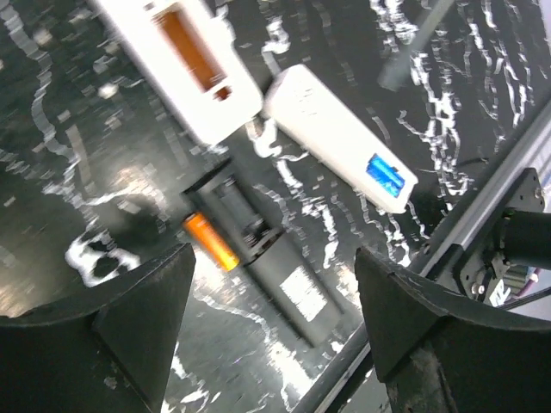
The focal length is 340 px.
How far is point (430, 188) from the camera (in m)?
0.333
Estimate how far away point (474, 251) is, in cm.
36.1
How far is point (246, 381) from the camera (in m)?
0.239
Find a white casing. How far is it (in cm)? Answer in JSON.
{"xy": [299, 102], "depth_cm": 22.1}
